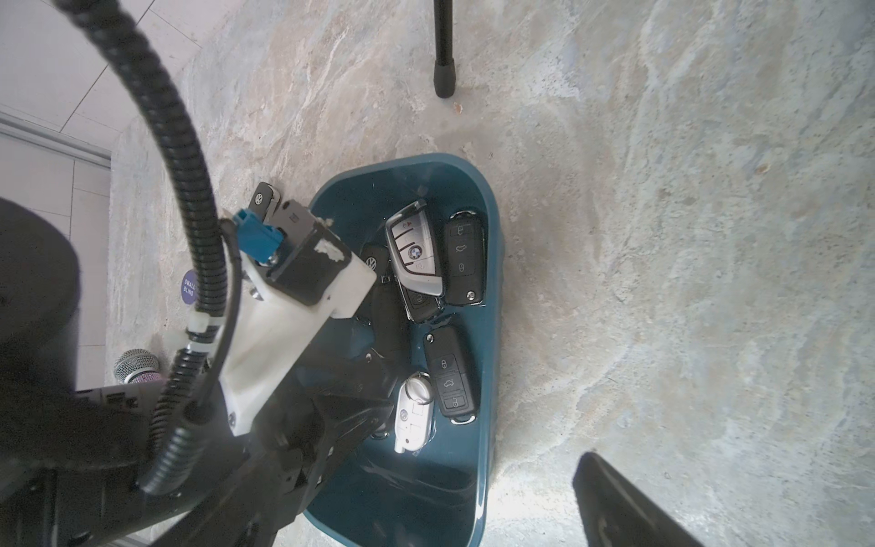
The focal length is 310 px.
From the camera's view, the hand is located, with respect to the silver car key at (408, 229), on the right.
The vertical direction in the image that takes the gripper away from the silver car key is down.
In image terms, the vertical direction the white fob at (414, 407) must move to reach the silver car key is up.
